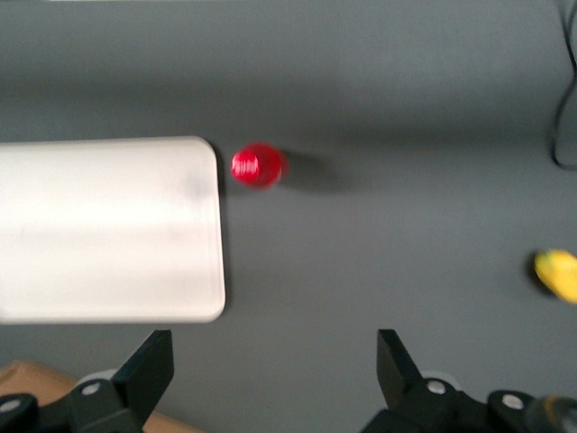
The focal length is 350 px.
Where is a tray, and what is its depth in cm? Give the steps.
Position in the image: (108, 230)
Opposite edges: (111, 140), (113, 323)
Size in pixels = sqrt((113 - 111)^2 + (323 - 140)^2) = 183 px
Physical size: about 27.2 cm
Distance from the camera = focal length * physical size / size in pixels = 350 * 27.2 / 183 = 52.0 cm
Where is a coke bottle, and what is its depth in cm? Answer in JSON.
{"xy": [258, 166], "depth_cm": 32.5}
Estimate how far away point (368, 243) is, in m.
0.494
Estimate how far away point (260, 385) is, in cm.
52.8
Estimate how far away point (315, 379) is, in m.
0.524
